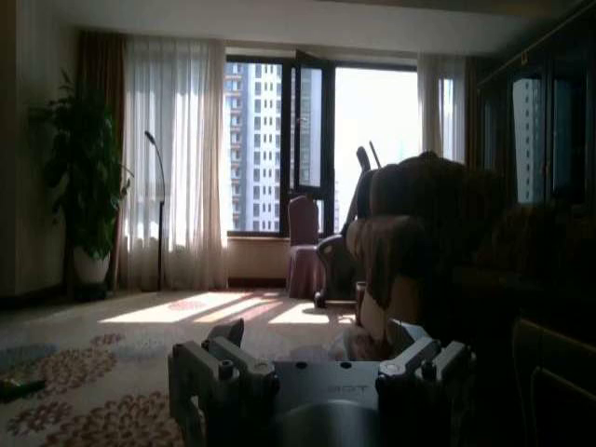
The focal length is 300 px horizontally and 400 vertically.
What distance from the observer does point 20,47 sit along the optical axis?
2728mm

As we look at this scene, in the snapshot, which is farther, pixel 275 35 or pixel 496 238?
pixel 275 35

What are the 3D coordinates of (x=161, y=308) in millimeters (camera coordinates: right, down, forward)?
(-1287, 545, 2781)

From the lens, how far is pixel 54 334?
2.11 metres

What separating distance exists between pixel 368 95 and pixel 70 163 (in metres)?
3.46

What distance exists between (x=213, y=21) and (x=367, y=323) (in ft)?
9.81

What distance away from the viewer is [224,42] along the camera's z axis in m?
3.79

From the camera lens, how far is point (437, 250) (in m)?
1.37

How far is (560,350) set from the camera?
0.84 m

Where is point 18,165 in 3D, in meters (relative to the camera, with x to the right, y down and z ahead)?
(-2.542, -0.432, 2.705)

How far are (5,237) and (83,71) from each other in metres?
1.61

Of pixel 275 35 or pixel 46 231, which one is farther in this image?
pixel 275 35

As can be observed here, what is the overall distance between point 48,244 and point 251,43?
2.81m

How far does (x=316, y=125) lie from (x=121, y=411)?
3.33 meters

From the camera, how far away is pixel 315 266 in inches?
133.26

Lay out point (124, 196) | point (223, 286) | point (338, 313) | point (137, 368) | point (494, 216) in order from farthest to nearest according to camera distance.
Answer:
point (223, 286) > point (124, 196) > point (338, 313) > point (494, 216) > point (137, 368)

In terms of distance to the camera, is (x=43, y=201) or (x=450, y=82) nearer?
(x=43, y=201)

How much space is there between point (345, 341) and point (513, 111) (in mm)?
3071

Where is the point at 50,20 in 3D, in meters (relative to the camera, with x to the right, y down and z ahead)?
(-2.527, -1.583, 3.041)

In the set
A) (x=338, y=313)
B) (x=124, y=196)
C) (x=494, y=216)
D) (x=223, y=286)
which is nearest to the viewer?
(x=494, y=216)

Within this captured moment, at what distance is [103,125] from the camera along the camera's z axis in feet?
9.77

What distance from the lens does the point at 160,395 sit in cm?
141.3

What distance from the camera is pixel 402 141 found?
13.418 feet
